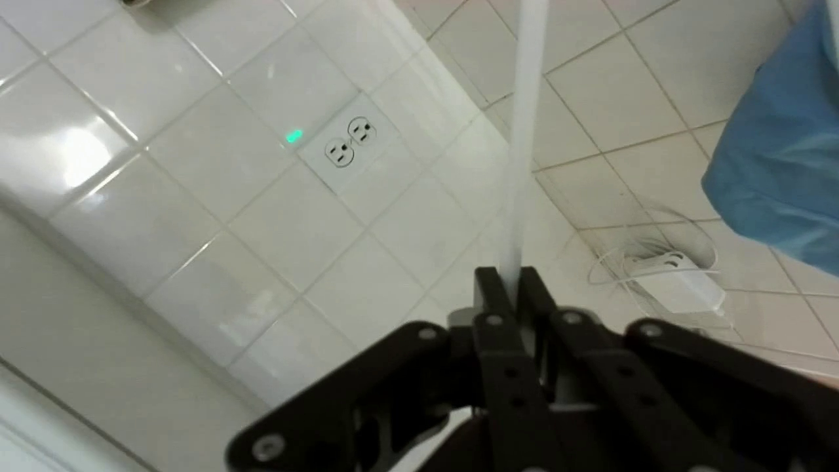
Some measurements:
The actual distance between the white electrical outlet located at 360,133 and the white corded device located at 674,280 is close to 409 mm.
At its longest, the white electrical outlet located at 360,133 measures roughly 109 mm.
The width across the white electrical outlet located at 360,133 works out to 67 mm.
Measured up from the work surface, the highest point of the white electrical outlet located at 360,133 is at 209 mm.
